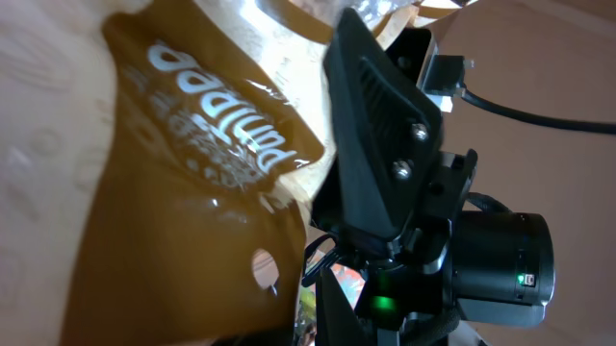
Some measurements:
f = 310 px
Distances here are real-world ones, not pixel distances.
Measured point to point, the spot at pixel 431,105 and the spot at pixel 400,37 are 0.070 m apart.
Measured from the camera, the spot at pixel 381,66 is 0.119 m away.
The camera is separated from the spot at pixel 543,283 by 0.171 m.
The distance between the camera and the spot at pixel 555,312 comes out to 0.709 m.
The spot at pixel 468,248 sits 0.182 m from the camera.
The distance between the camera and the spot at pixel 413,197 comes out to 0.136 m.
